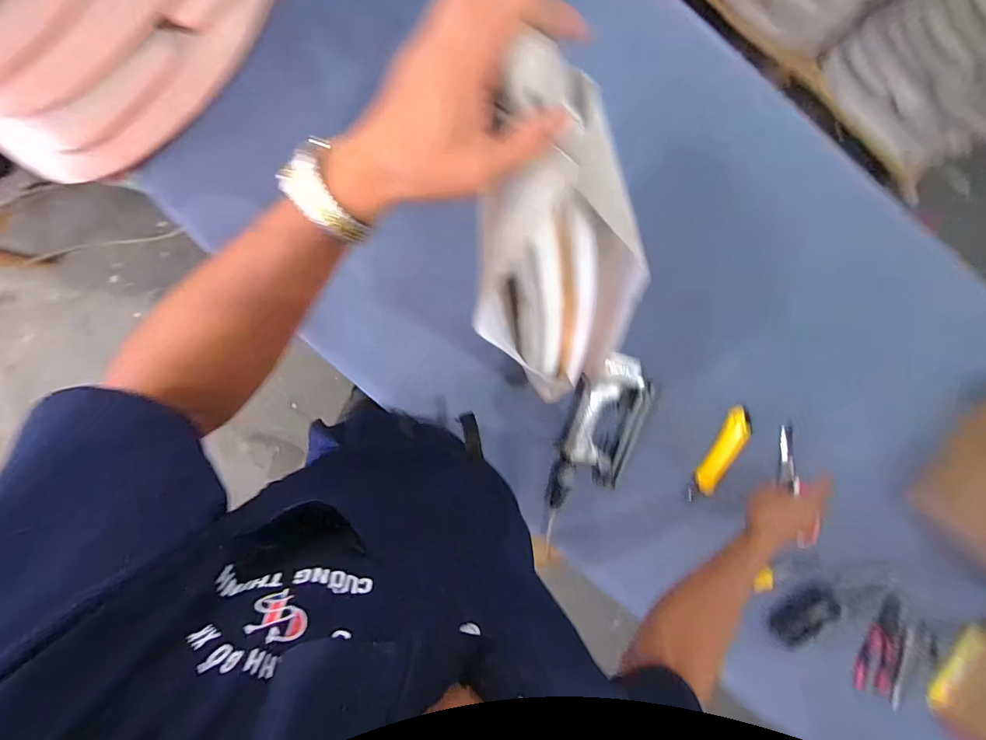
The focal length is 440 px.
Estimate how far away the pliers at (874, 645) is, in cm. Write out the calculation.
Edges: (893, 598), (891, 702)
Physical size across the view ≈ 16.1 cm
Apparent size = sqrt((893 - 891)^2 + (702 - 598)^2) = 104 px
Distance = focal length * physical size / apparent size = 440 * 16.1 / 104 = 68.1 cm
